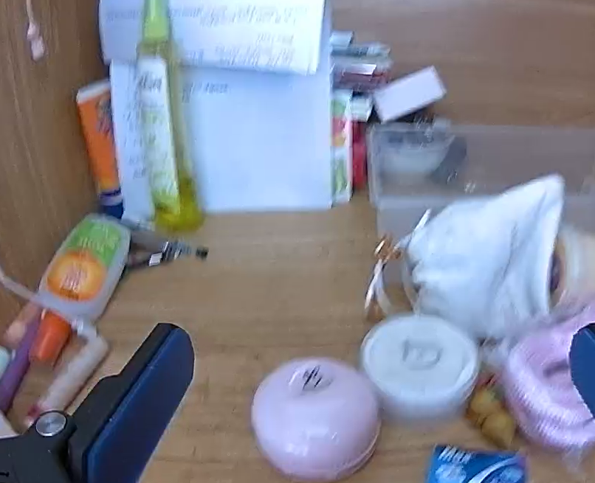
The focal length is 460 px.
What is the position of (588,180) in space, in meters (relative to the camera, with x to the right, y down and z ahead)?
(0.310, -0.062, 0.412)

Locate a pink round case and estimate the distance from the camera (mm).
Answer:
(317, 419), 190 mm

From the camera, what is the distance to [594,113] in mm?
491

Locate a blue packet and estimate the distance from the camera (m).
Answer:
(477,474), 0.183 m

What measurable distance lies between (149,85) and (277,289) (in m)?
0.189

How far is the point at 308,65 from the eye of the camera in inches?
12.57

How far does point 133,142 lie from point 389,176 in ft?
0.825

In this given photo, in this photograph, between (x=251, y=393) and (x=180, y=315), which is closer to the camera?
(x=251, y=393)

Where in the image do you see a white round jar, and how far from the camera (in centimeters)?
(420, 367), 22.2 centimeters

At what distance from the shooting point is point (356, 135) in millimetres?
421

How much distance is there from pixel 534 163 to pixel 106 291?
409 millimetres

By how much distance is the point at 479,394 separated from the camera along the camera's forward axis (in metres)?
0.214

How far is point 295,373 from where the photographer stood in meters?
0.210

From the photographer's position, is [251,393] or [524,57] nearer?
[251,393]

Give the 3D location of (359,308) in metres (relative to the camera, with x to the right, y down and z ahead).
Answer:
(0.042, 0.046, 0.309)

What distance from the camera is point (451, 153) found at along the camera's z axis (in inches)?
16.54

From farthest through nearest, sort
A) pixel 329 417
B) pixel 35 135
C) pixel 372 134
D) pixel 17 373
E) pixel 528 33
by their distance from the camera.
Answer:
pixel 528 33, pixel 372 134, pixel 35 135, pixel 17 373, pixel 329 417

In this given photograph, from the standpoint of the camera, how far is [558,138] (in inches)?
15.47

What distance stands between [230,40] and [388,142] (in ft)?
0.596

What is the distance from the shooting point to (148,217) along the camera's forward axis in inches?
16.52

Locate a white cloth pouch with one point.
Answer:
(494,260)
